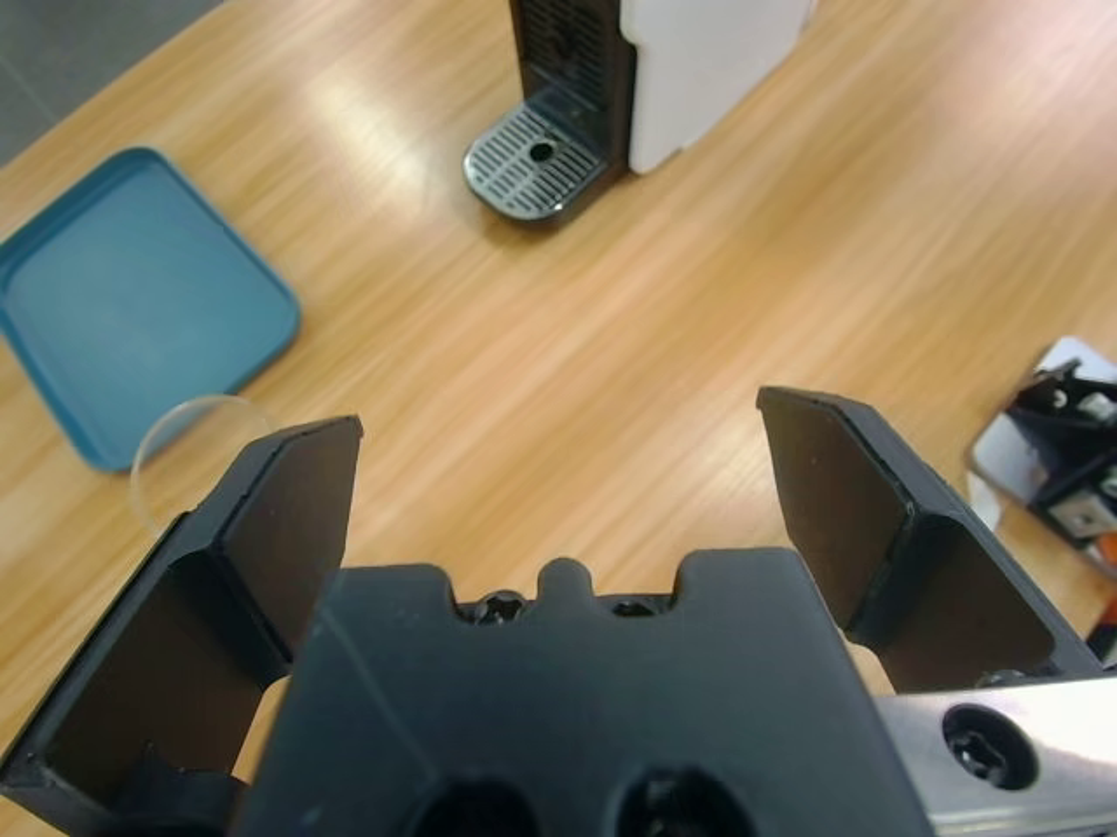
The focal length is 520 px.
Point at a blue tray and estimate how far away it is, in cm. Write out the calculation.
Position in the image: (142, 309)
Opposite edges: (35, 383), (229, 229)
Apparent size = √((229 - 35)² + (383 - 229)²) = 248 px
Actual size ≈ 16.9 cm
Depth = focal length × actual size / apparent size = 520 × 16.9 / 248 = 35.4 cm
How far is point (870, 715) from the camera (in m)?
0.044
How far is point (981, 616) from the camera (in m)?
0.070
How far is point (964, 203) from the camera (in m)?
0.347
